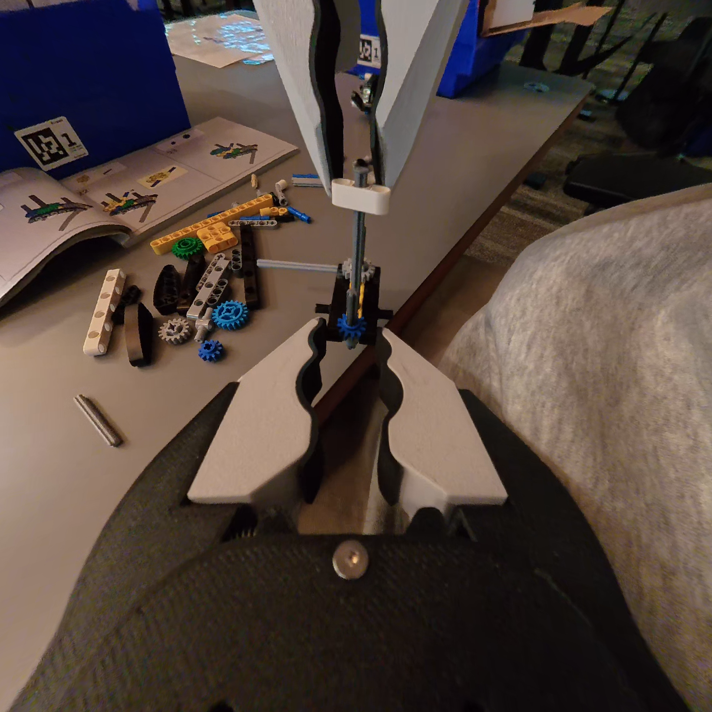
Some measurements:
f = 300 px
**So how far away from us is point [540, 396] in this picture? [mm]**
86 mm.

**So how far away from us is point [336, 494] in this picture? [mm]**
145 mm.

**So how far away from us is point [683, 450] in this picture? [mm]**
81 mm.

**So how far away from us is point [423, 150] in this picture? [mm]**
320 mm.

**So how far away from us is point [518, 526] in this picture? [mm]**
59 mm.

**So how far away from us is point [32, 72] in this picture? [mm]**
226 mm.

